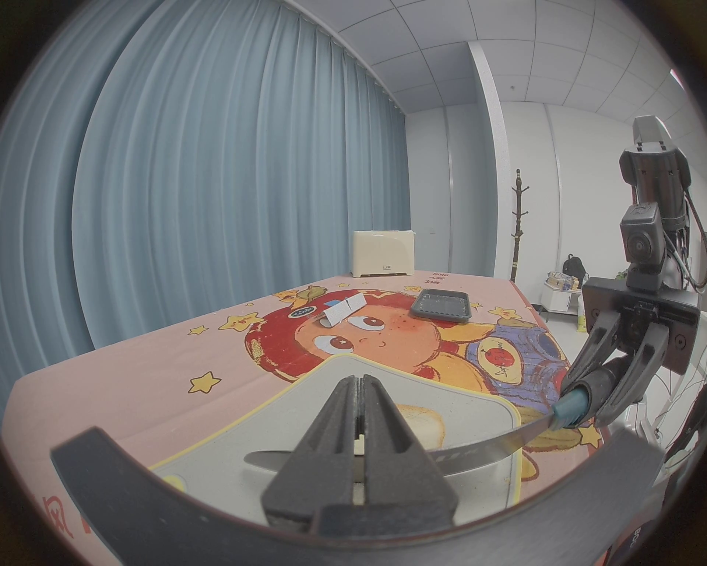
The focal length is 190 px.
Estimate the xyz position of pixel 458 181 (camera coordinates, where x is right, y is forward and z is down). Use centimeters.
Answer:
(150.3, 230.3, -142.2)

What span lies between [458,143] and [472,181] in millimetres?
609

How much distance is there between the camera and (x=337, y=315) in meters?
0.317

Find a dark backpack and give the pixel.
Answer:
[573,267]

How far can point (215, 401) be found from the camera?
0.463 feet

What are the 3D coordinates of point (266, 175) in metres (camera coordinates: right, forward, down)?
(-0.473, 0.908, -0.585)

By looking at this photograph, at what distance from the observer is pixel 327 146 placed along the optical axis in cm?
124.5

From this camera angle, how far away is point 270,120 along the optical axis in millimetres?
860

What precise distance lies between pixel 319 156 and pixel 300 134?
8.26 inches

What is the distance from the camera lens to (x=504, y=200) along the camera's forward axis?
1.216 meters

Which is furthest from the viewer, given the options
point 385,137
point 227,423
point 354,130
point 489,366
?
point 385,137

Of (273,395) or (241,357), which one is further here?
(241,357)

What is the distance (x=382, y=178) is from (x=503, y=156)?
125.4 centimetres

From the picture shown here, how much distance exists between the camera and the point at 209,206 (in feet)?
2.307

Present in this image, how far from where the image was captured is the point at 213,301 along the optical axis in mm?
771

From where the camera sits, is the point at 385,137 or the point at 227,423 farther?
the point at 385,137

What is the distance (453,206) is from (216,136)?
2782 mm

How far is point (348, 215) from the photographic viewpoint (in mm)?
1549
